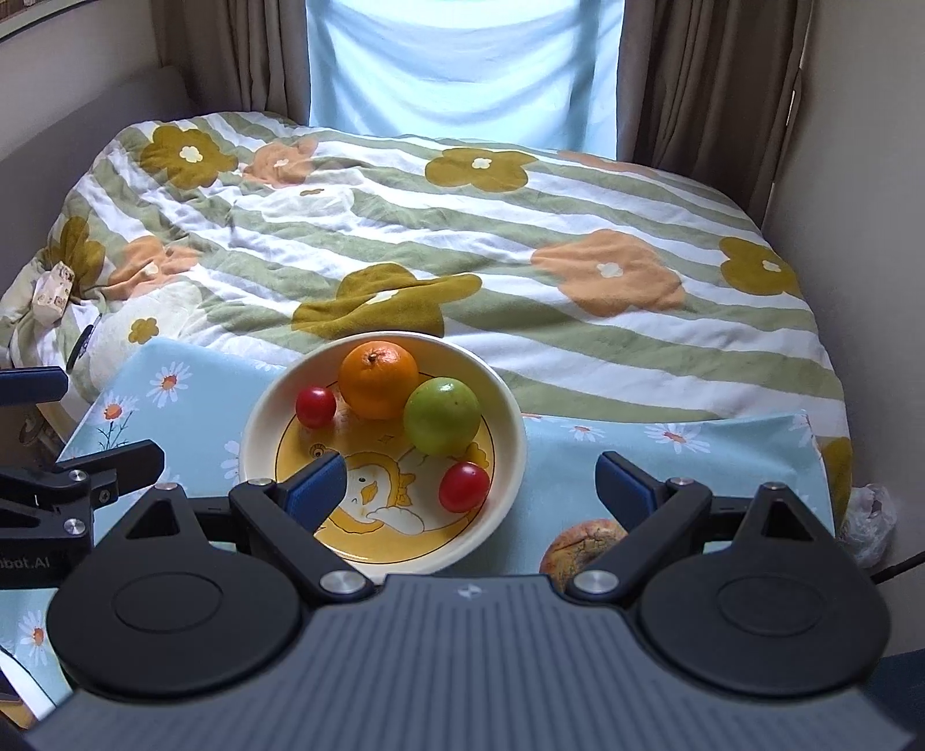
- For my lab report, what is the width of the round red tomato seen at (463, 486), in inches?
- 1.4 in
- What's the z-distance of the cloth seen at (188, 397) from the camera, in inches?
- 13.4 in
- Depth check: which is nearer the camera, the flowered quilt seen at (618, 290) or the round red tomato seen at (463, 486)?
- the round red tomato
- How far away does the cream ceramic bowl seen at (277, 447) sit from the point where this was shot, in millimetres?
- 299 mm
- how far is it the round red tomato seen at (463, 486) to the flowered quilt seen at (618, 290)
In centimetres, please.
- 55.3 cm
